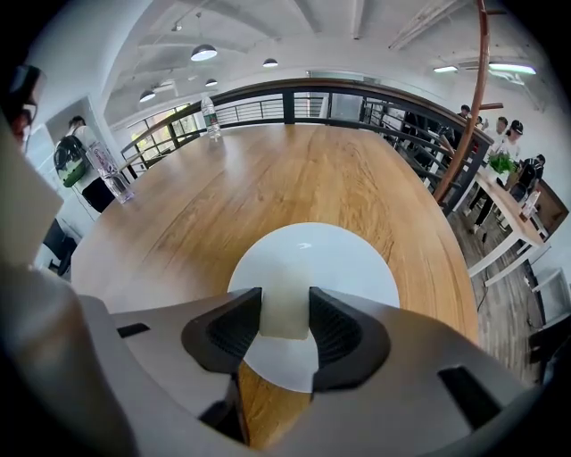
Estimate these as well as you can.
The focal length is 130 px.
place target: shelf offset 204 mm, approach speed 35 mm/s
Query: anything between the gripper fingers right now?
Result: Yes, a pale, whitish block-like object is between the fingers.
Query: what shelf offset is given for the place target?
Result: 204 mm
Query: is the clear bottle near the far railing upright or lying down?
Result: upright
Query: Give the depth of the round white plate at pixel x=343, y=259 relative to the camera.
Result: about 11.6cm
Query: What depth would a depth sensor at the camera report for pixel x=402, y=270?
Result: about 11.4cm
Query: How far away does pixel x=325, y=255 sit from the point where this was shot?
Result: about 11.8cm
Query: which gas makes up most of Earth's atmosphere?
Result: nitrogen
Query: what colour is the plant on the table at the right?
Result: green
